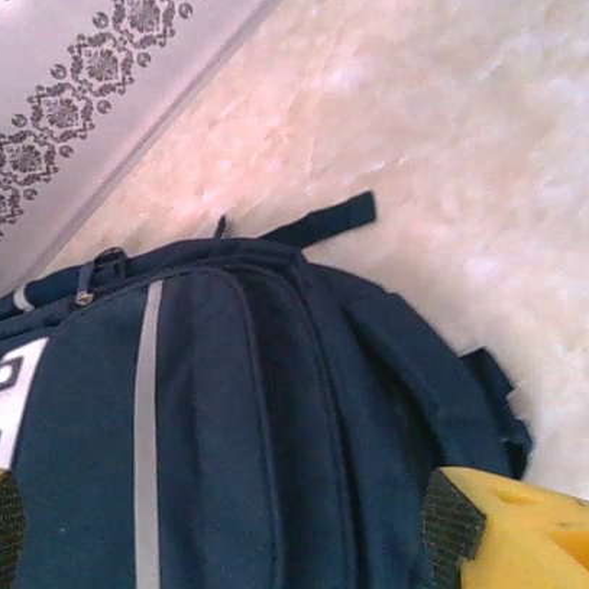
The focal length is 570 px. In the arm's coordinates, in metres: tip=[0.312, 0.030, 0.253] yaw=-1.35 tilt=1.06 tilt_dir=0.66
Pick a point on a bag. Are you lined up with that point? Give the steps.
Bag: pixel (191, 420)
Going straight down, the gripper lands at: (531, 538)
Gap right in the picture ≈ -0.126 m
Gap up in the picture ≈ 0.056 m
Picture right, in the arm's axes = (cos(yaw), sin(yaw)) = (cos(-1.35), sin(-1.35)) = (0.219, -0.976)
Picture up, in the arm's axes = (-sin(yaw), cos(yaw)) = (0.976, 0.219)
Move = gap right × picture right + gap up × picture up = -0.126 × (0.219, -0.976) + 0.056 × (0.976, 0.219) = (0.027, 0.135) m
Target = tip + move = (0.312, 0.030) + (0.027, 0.135) = (0.339, 0.165) m
Length of the move = √(0.027² + 0.135²) = 0.138 m
Lined up (within 0.02 m)? 0.138 ≥ 0.02, so no
